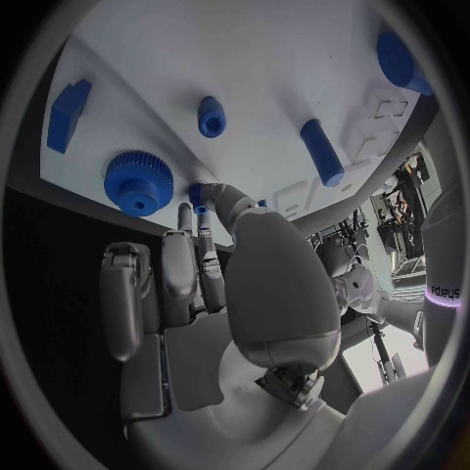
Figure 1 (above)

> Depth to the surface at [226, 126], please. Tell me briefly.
About 68 mm.
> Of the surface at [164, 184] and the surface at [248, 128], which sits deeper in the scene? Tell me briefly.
It would be the surface at [164, 184].
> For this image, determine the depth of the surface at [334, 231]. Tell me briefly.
Approximately 1211 mm.
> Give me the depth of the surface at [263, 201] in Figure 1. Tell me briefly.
It's roughly 186 mm from the lens.
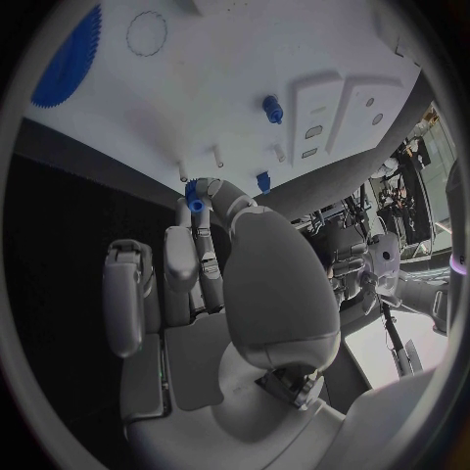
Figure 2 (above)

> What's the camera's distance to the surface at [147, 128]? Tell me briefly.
Estimated at 78 mm.
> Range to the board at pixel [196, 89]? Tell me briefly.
About 68 mm from the camera.
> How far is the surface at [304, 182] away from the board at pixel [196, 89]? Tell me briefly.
Close to 272 mm.
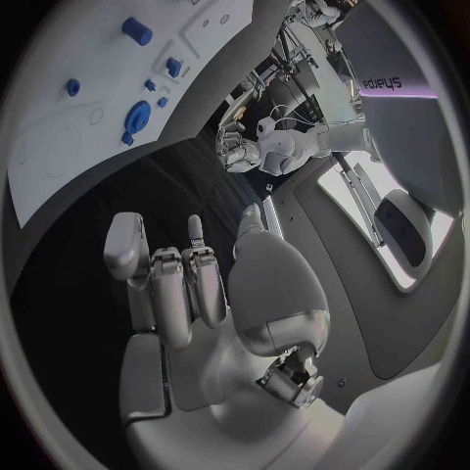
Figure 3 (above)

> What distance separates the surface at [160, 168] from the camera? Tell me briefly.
Around 752 mm.
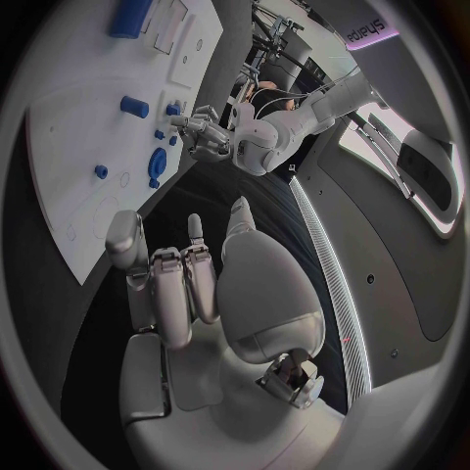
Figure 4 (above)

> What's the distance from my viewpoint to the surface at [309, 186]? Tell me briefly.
Looks like 2230 mm.
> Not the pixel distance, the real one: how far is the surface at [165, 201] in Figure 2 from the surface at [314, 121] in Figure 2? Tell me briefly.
Close to 212 mm.
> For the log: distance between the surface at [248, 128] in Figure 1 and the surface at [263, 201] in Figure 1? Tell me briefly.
About 119 mm, straight-line.
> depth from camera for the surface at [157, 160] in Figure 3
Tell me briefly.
About 747 mm.
